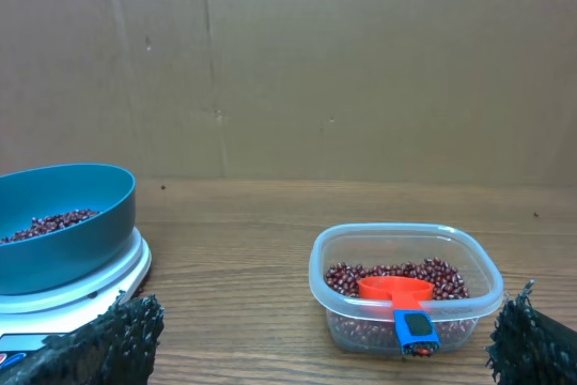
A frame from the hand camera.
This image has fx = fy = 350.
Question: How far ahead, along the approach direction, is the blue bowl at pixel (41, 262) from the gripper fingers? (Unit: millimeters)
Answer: Roughly 155 mm

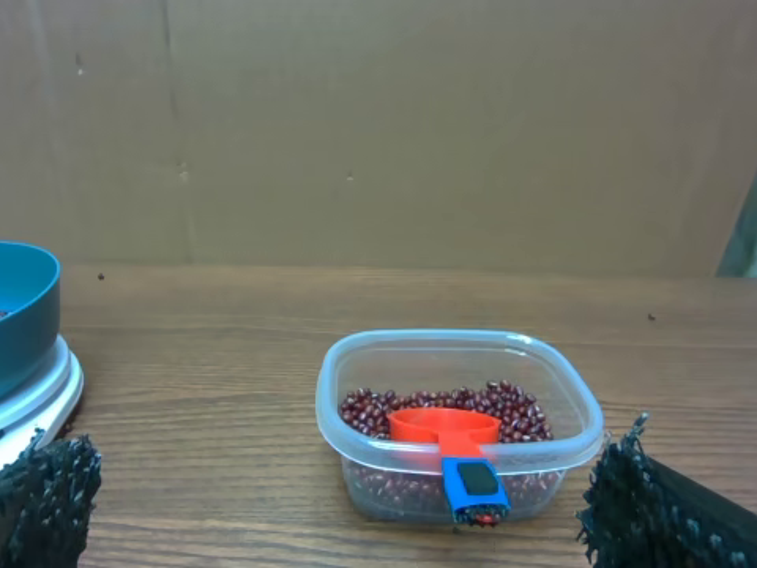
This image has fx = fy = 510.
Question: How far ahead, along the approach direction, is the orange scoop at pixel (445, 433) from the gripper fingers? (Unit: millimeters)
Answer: Roughly 145 mm

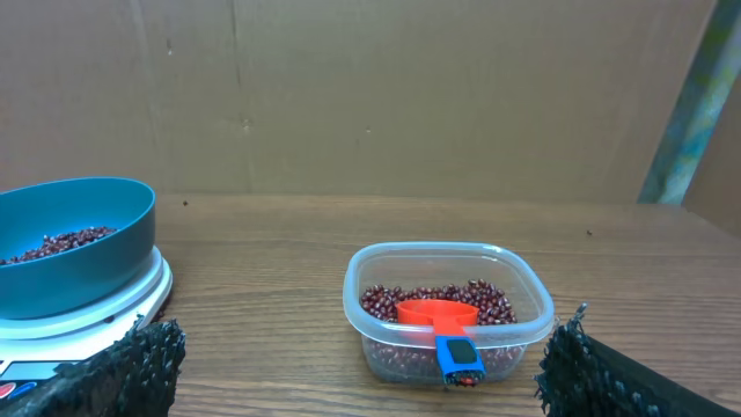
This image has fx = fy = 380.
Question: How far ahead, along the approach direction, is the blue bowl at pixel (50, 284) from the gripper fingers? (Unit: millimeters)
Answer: Roughly 154 mm

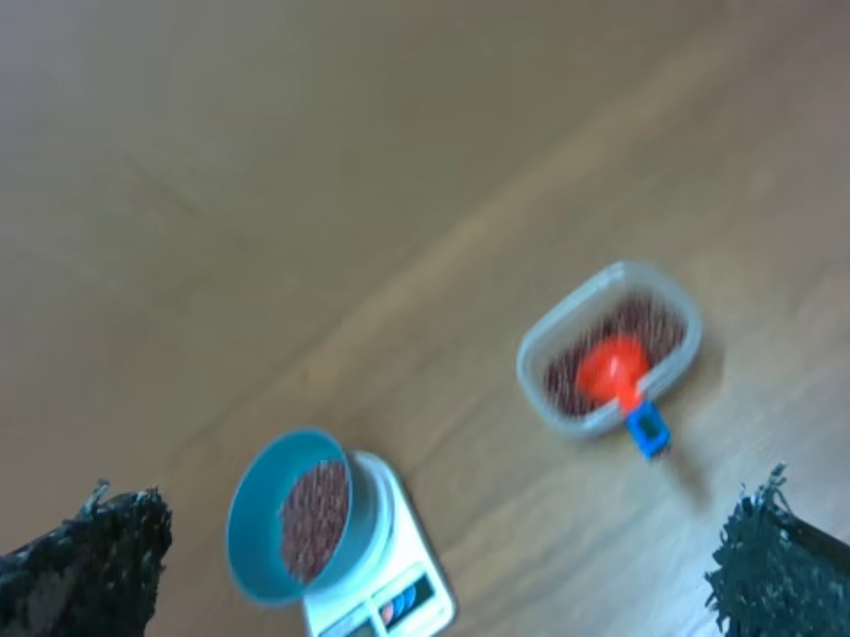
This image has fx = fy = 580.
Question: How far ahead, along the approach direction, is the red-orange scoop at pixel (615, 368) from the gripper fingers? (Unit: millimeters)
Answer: Roughly 370 mm

